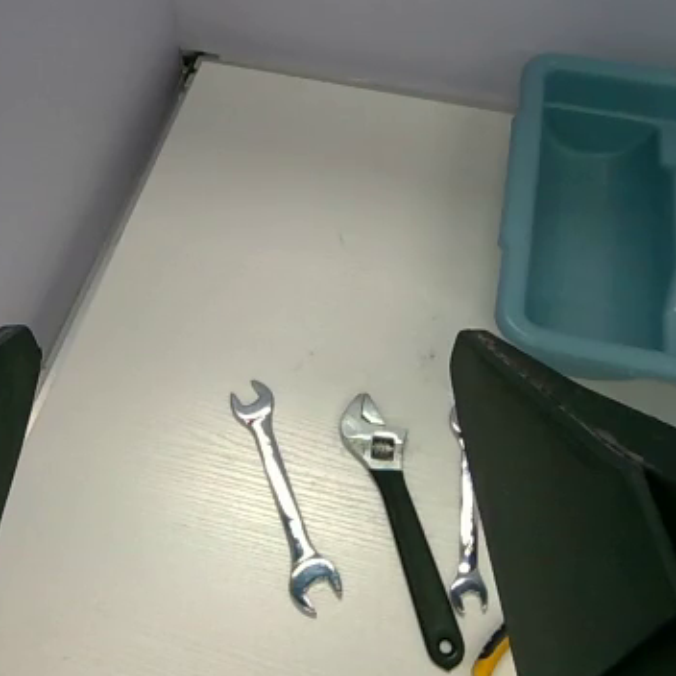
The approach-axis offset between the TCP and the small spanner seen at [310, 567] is 8.0cm.
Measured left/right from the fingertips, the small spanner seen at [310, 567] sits 3.2cm to the right.
